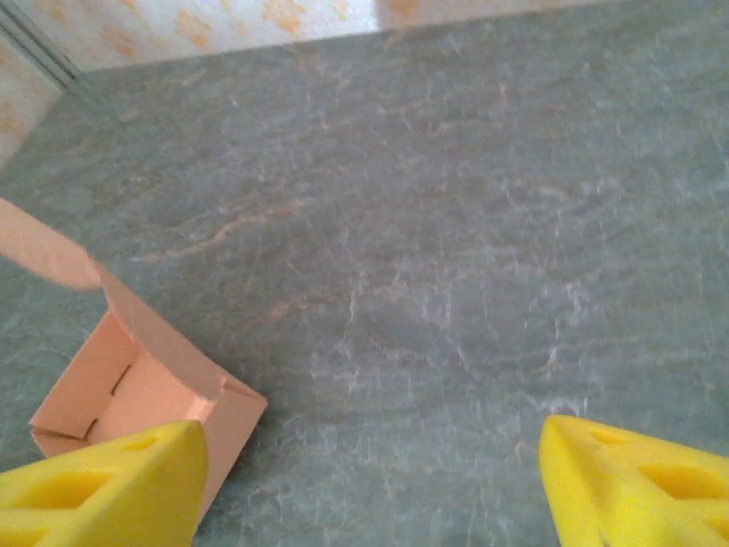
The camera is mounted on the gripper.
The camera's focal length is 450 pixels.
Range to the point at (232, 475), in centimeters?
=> 28.8 cm
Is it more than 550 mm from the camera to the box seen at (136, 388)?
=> nope
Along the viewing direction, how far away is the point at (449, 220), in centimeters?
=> 33.4 cm
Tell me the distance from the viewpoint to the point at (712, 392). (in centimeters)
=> 22.7 cm
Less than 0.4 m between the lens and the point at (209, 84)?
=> nope
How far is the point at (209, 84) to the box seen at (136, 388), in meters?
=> 0.390 m
